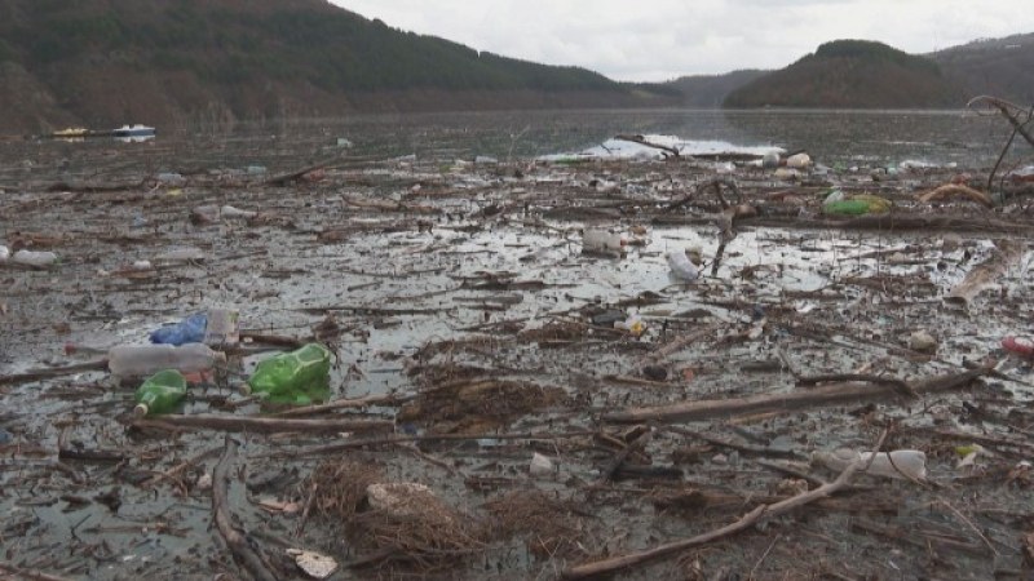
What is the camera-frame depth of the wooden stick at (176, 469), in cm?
285.9
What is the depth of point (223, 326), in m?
4.379
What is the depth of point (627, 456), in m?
2.930
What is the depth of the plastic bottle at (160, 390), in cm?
352.5
